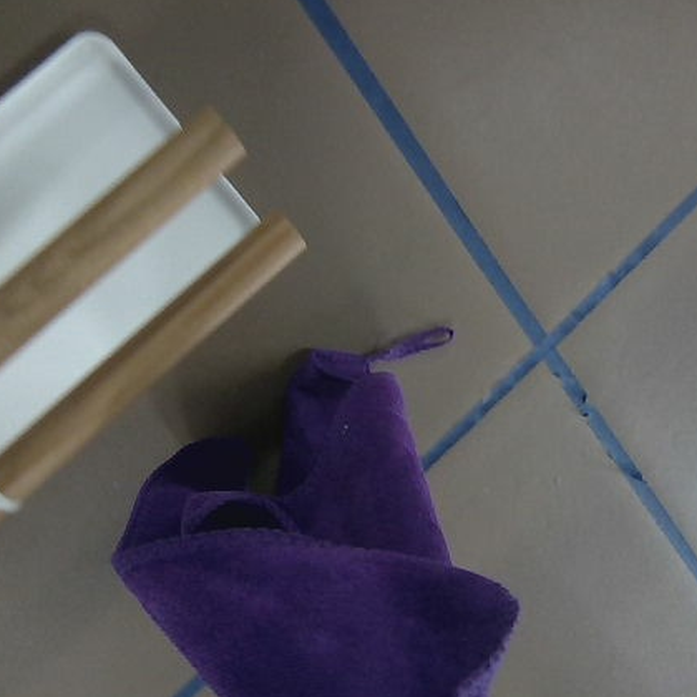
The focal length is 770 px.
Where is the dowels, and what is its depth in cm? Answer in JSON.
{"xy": [72, 253], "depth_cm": 19.9}
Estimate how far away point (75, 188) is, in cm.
31.2
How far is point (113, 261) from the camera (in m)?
0.204
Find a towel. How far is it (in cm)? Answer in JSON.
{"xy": [319, 603], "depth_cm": 21.7}
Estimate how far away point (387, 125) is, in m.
0.360
